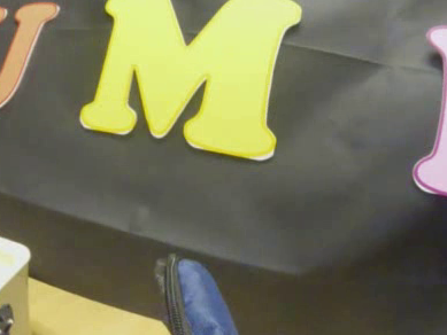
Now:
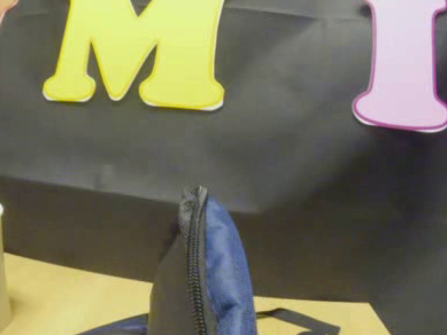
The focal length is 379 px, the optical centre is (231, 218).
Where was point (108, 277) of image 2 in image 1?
[136, 316]
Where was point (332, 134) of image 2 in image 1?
[388, 199]
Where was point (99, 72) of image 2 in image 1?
[141, 104]
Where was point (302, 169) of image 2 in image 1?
[351, 231]
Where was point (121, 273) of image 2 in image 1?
[149, 313]
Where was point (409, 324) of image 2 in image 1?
out of view
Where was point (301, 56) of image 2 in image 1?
[363, 107]
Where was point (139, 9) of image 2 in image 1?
[189, 37]
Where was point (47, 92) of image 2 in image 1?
[85, 119]
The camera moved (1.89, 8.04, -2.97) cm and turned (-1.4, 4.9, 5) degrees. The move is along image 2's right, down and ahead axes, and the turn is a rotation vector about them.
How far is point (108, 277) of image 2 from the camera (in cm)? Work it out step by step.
Same point in image 1: (136, 316)
Lens distortion: too large to triangulate
Depth ≈ 66.1 cm
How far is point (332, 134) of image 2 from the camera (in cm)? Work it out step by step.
Same point in image 1: (388, 199)
Lens distortion: too large to triangulate
Depth ≈ 54.4 cm
